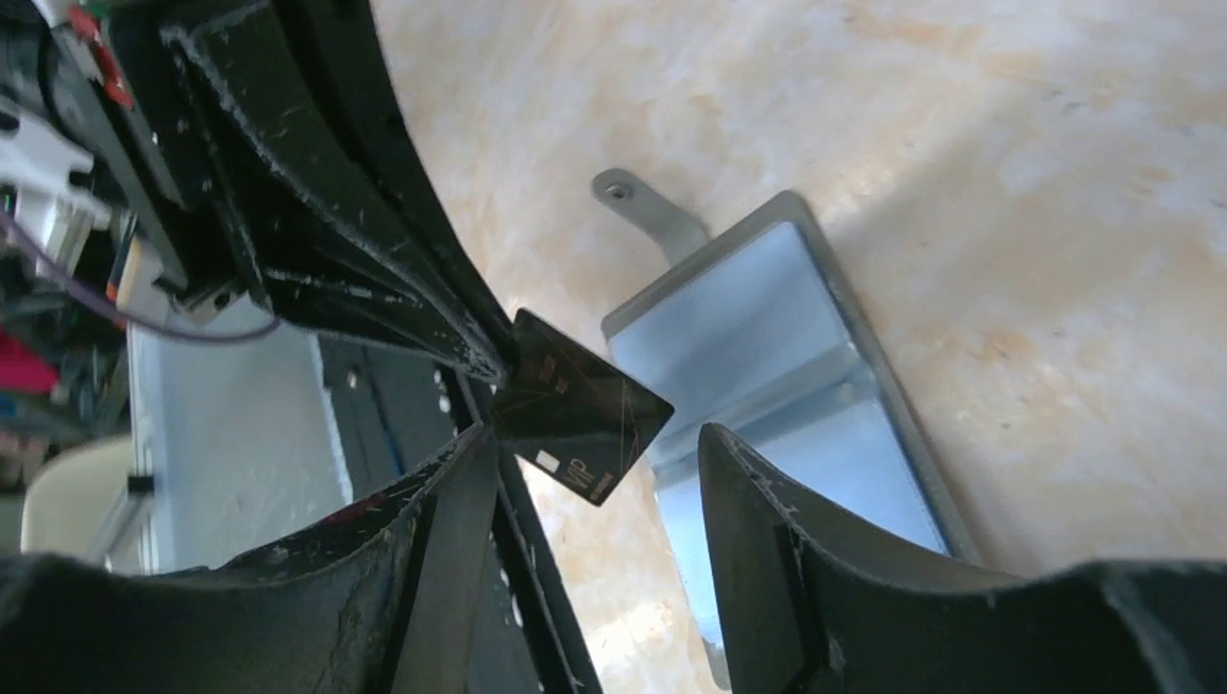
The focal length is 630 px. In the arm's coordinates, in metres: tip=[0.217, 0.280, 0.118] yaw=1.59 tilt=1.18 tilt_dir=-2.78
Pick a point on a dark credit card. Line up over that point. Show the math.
Dark credit card: at (580, 420)
Going straight down, the gripper lands at: (784, 450)
Error right in the picture ≈ -0.031 m
Error up in the picture ≈ 0.008 m
Picture right, in the arm's axes = (cos(yaw), sin(yaw)) = (cos(1.59), sin(1.59)) = (-0.019, 1.000)
Picture up, in the arm's axes = (-sin(yaw), cos(yaw)) = (-1.000, -0.019)
Move = error right × picture right + error up × picture up = -0.031 × (-0.019, 1.000) + 0.008 × (-1.000, -0.019) = (-0.007, -0.031) m
Target = tip + move = (0.217, 0.280) + (-0.007, -0.031) = (0.210, 0.249) m
Length of the move = √((-0.007)² + (-0.031)²) = 0.032 m
Already lined up (within 0.02 m)? 0.032 ≥ 0.02, so no
